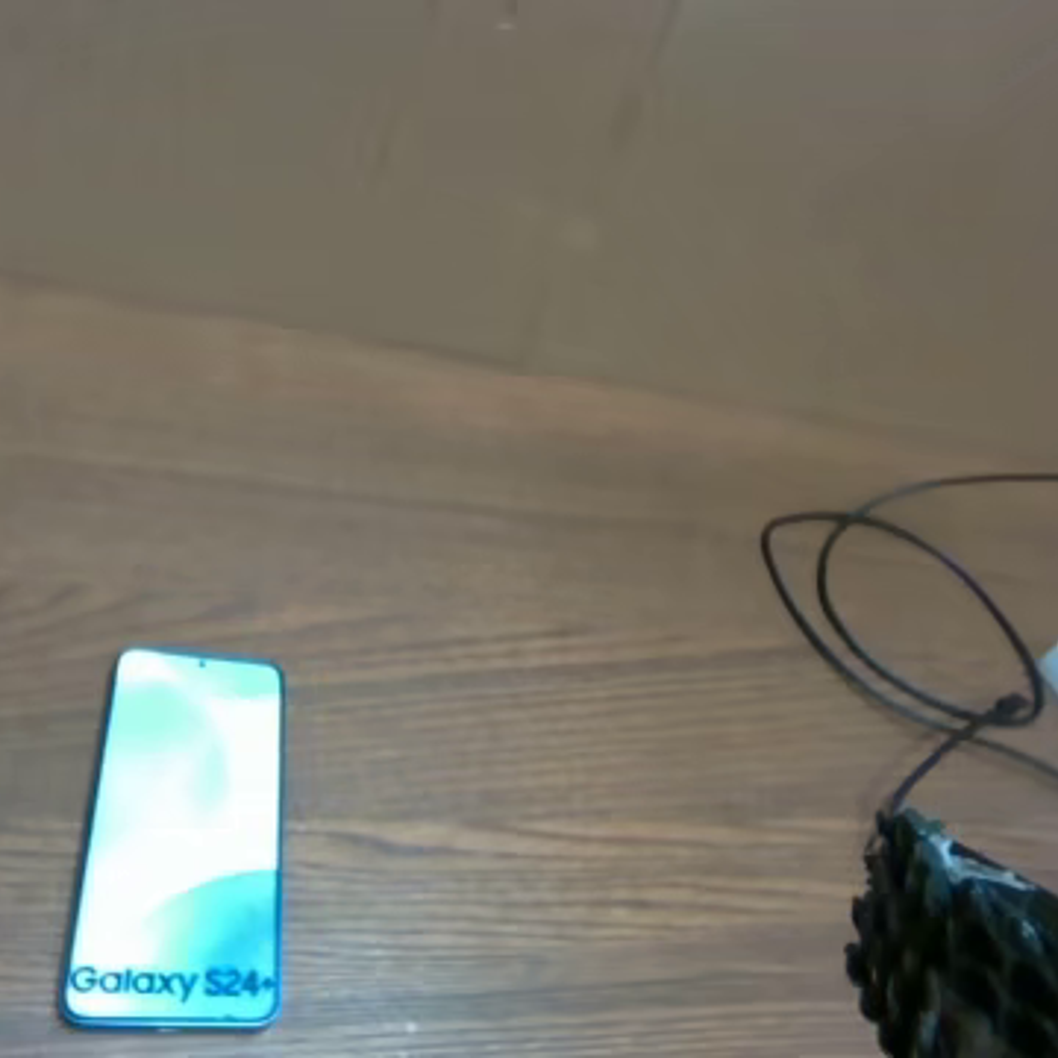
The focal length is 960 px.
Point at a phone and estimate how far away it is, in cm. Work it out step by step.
Pixel: (171, 959)
Edges: (85, 838), (279, 840)
Span in pixels = sqrt((279 - 85)^2 + (840 - 838)^2) = 194 px
Actual span: about 7.4 cm
Distance = focal length * actual span / span in pixels = 960 * 7.4 / 194 = 36.6 cm
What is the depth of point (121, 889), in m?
0.350
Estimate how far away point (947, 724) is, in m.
0.578
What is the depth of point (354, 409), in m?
0.616
